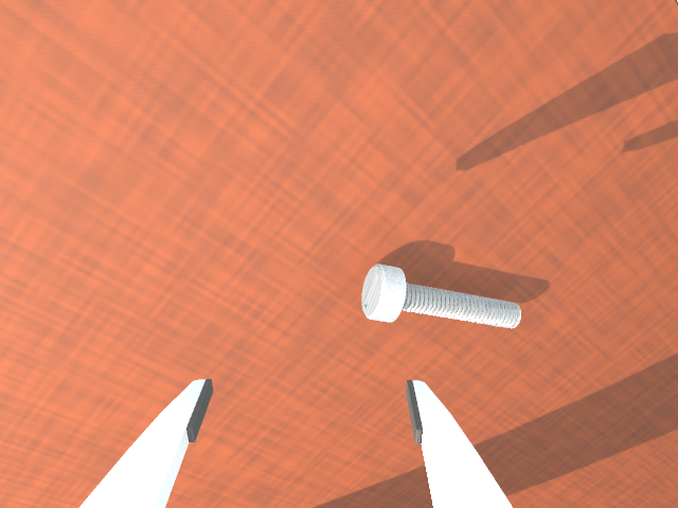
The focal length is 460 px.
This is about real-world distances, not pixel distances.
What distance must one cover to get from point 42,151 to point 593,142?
271mm

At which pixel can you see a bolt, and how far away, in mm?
(394, 295), 235 mm

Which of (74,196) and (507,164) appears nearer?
(74,196)

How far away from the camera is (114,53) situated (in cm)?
18.8

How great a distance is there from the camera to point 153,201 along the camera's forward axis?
220 millimetres

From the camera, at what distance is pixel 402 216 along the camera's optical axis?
0.247 meters

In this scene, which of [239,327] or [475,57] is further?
[239,327]

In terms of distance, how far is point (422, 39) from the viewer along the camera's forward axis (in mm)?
207

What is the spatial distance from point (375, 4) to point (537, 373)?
262mm

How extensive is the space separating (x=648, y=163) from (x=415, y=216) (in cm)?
13.7

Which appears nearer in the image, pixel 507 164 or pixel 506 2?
pixel 506 2

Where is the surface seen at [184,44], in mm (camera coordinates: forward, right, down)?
(191, -64, -87)

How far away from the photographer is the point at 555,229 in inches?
10.59

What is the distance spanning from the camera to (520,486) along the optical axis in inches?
15.28

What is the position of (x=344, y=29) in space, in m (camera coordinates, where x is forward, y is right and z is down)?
(0.199, 0.003, -0.098)

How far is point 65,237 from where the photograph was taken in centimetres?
22.0

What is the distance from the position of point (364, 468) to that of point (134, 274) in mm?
221

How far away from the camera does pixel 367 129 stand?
0.727 feet
